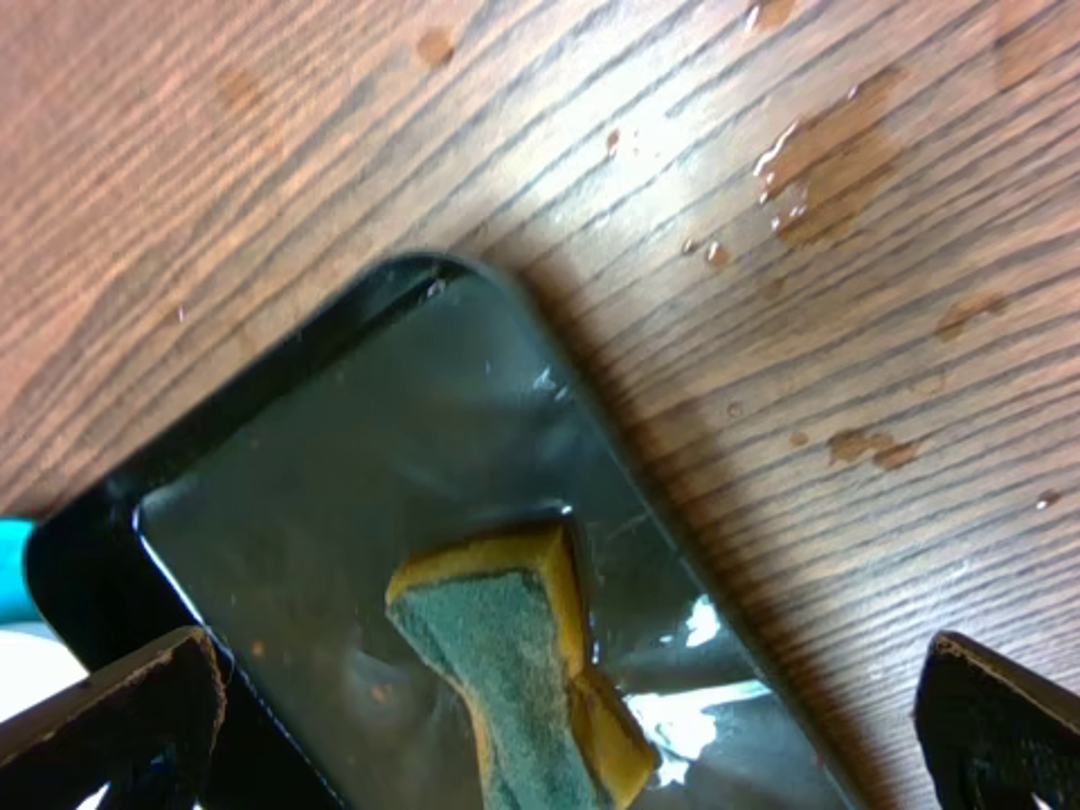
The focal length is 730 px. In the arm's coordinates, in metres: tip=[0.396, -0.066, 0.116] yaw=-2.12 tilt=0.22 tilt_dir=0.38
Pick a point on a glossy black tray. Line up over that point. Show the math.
Glossy black tray: at (408, 430)
Spot straight below the gripper: (642, 399)
Gap right in the image ≈ -0.072 m
Gap up in the image ≈ -0.013 m
Image right, in the arm's axes = (cos(yaw), sin(yaw)) = (cos(-2.12), sin(-2.12)) = (-0.522, -0.853)
Image up, in the arm's axes = (-sin(yaw), cos(yaw)) = (0.853, -0.522)
Move = gap right × image right + gap up × image up = -0.072 × (-0.522, -0.853) + (-0.013) × (0.853, -0.522) = (0.026, 0.068) m
New position = tip + move = (0.396, -0.066) + (0.026, 0.068) = (0.422, 0.002) m
Length of the move = √(0.026² + 0.068²) = 0.073 m
Already lined up (within 0.02 m)? 0.073 ≥ 0.02, so no
